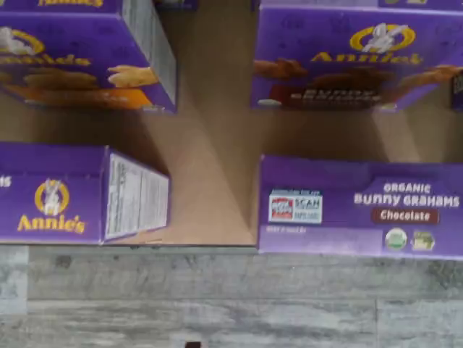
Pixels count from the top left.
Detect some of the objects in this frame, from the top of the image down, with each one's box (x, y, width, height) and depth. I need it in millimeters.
- purple cracker box: [0, 0, 177, 113]; 260 mm
- purple cracker box: [252, 0, 211, 111]; 265 mm
- purple cracker box: [0, 142, 169, 102]; 205 mm
- purple cracker box: [258, 156, 205, 103]; 202 mm

